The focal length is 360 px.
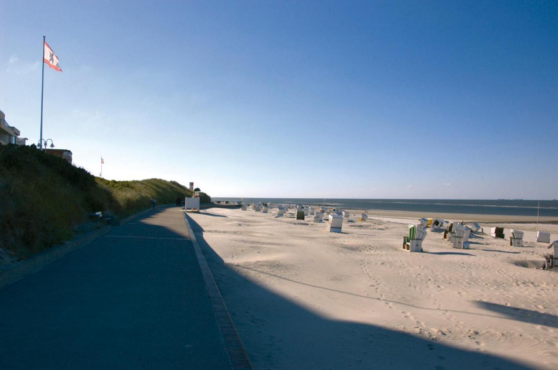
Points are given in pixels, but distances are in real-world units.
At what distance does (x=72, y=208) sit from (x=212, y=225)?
30.4ft

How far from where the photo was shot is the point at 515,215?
5475 cm

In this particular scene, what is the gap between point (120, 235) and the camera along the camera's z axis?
1146 cm

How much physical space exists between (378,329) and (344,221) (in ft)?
79.6

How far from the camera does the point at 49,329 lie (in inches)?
145

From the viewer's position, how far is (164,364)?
10.0 feet

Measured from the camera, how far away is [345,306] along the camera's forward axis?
6473 mm

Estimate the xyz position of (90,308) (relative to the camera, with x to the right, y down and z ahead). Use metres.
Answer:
(-2.28, 1.50, 4.40)

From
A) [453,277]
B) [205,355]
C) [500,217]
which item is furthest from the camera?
[500,217]

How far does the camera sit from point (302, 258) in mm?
10664

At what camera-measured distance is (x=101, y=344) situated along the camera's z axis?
11.2 ft

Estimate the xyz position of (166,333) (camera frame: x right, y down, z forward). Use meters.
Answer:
(-1.17, 1.53, 3.75)

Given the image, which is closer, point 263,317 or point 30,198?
point 263,317

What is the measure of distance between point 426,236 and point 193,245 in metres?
14.0

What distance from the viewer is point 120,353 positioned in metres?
3.23

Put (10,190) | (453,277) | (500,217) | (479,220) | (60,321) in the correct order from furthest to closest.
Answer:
(500,217), (479,220), (453,277), (10,190), (60,321)

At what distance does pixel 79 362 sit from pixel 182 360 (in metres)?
0.83

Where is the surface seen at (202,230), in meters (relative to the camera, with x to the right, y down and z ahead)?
(-3.54, 2.12, 16.77)

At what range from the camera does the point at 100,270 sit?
6.39m

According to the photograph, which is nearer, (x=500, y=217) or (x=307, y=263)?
(x=307, y=263)

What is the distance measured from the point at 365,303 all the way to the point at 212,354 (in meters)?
4.17

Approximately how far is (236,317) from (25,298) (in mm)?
2732

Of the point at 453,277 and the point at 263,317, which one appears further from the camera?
the point at 453,277
